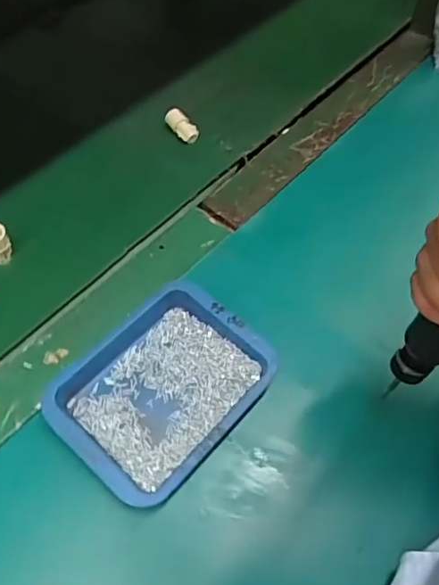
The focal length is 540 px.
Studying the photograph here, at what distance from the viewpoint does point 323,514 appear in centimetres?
44.0

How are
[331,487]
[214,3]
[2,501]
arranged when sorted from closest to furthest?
[2,501] < [331,487] < [214,3]

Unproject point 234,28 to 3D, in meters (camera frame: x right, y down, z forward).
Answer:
(0.030, -0.541, 1.083)

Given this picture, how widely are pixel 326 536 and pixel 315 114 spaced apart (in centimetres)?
43.8

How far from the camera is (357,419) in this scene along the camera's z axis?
0.45 metres

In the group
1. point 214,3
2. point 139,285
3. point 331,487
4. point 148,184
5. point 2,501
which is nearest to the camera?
point 2,501

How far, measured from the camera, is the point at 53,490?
40.5cm

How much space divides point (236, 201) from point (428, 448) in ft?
0.93

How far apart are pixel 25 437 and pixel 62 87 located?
1.816 ft

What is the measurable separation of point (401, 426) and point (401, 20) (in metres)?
0.72

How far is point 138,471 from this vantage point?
0.39 meters

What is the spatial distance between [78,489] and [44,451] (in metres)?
0.04

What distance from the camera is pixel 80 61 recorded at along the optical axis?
2.373ft

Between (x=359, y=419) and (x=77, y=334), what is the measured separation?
0.811ft

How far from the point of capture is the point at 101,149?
0.57 m

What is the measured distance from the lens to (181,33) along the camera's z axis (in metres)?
1.03

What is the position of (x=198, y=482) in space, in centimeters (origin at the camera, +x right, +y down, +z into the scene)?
(-1.5, 14.0, 40.0)

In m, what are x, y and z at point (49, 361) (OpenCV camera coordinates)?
(-0.139, 0.056, 0.440)

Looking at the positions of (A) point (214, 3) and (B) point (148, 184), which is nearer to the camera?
(B) point (148, 184)

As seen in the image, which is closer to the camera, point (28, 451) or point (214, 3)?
point (28, 451)

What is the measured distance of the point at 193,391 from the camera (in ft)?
1.40

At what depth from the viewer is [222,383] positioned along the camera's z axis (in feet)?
1.41

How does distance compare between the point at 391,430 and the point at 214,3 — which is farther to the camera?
the point at 214,3
